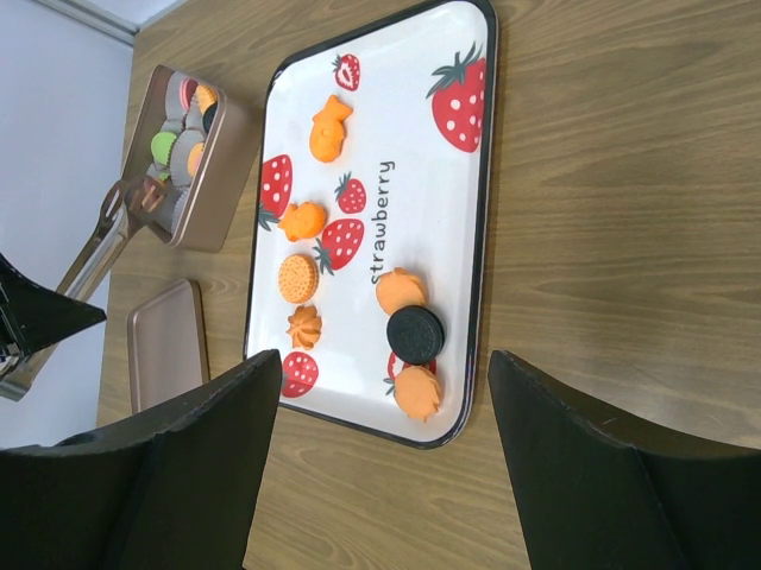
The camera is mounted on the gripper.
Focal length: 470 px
- if the fingers only open to 2 centimetres, is the black cookie at (x=416, y=329) too wide for them? True or false?
- true
- in this photo, which way does the small orange cookie at (x=297, y=276) have to slide to end up at the black cookie at (x=416, y=329): right or left?
- right
